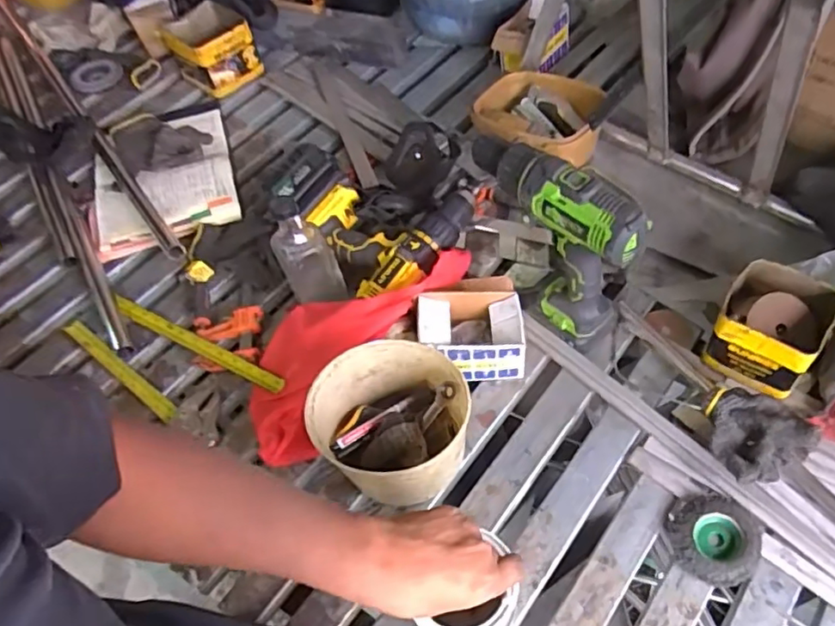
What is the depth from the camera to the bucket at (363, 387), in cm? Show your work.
Opposite edges: (391, 339), (391, 508)
Real size parallel to the image plane ≈ 19.1 cm
Apparent size = 508 - 339 = 169 px
Focal length ≈ 600 px
Distance from the camera = focal length × real size / apparent size = 600 × 19.1 / 169 = 67.8 cm
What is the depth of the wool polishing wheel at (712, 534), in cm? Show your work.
Opposite edges: (662, 533), (763, 533)
Real size parallel to the image plane ≈ 10.9 cm
Apparent size = 763 - 662 = 101 px
Distance from the camera = focal length × real size / apparent size = 600 × 10.9 / 101 = 64.8 cm
